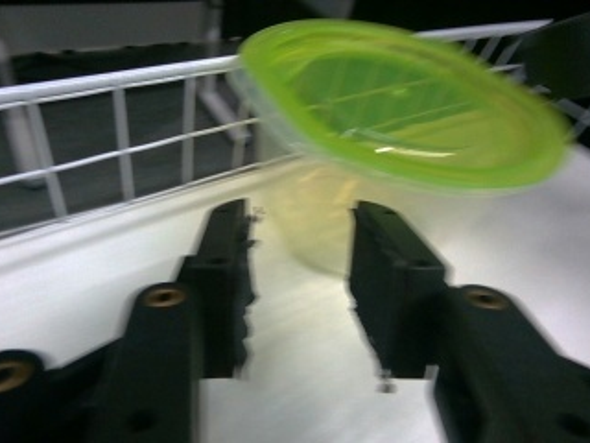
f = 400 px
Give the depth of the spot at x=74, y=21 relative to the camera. around 130.0 cm
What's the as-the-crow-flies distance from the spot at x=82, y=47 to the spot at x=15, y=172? around 50.6 cm
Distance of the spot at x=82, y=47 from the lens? around 137.0 cm
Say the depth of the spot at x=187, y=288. around 7.2 cm
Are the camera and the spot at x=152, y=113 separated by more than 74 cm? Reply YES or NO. YES
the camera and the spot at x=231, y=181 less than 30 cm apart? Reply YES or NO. YES
